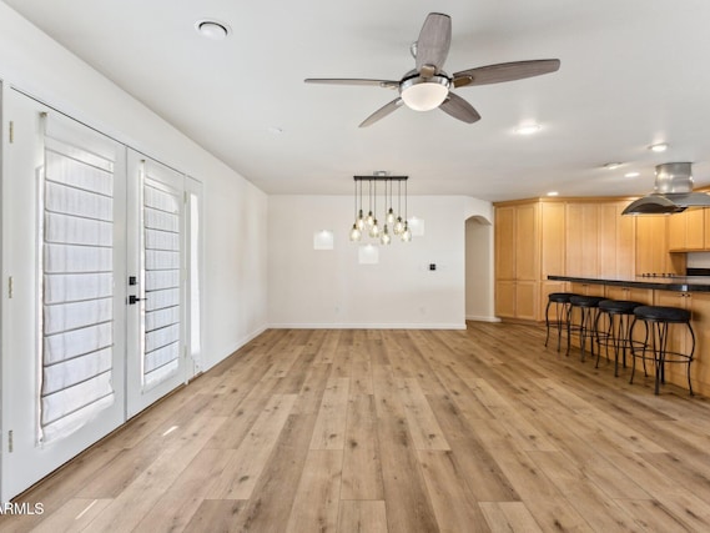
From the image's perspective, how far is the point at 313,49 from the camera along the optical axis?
2.14 m

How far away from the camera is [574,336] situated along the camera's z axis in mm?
5316

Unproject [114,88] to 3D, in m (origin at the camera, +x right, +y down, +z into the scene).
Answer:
(-1.81, -1.34, 2.57)

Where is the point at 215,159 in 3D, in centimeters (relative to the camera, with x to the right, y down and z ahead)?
(-178, -137, 437)

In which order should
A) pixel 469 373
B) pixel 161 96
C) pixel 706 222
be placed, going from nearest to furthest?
pixel 161 96
pixel 469 373
pixel 706 222

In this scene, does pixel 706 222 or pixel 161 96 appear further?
pixel 706 222

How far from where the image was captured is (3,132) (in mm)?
1773

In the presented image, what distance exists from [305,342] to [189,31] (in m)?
4.47

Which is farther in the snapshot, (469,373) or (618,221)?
(618,221)

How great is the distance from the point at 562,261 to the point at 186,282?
265 inches

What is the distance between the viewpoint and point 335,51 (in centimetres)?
217

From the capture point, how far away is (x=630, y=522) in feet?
5.55

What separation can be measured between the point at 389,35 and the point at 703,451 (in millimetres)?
3399

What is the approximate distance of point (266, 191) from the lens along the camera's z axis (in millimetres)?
6491

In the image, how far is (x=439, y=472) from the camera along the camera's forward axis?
2.09 meters

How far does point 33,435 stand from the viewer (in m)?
1.94

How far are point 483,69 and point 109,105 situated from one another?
8.52 feet

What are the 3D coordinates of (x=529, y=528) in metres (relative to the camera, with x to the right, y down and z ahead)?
(0.83, 1.25, 1.65)

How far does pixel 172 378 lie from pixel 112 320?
1116 millimetres

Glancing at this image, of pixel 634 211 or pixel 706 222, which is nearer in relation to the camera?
pixel 634 211

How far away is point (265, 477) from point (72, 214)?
80.4 inches

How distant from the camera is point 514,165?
15.6ft

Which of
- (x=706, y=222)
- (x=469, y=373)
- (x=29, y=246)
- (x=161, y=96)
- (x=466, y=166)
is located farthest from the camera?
(x=706, y=222)
